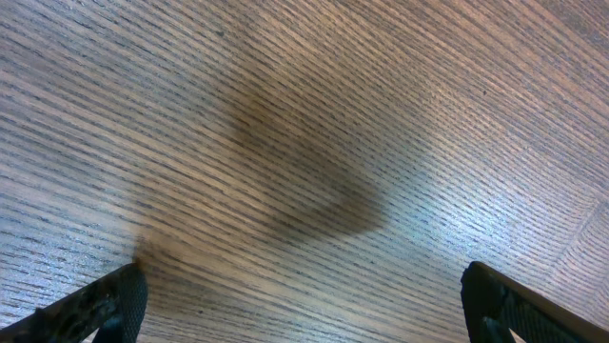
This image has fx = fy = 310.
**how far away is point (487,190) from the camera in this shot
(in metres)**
Around 0.123 m

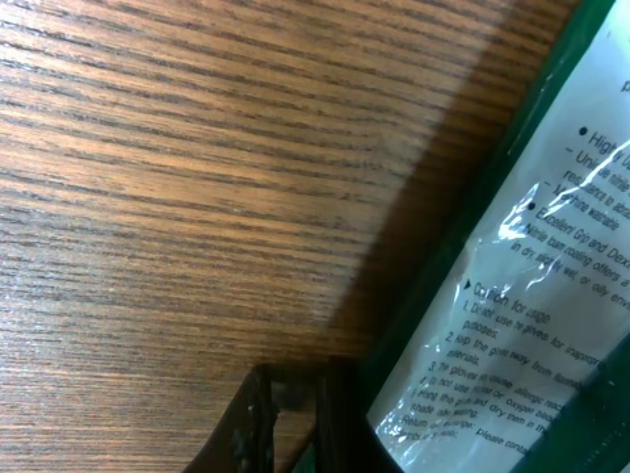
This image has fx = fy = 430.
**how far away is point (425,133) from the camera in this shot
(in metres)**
Around 0.083 m

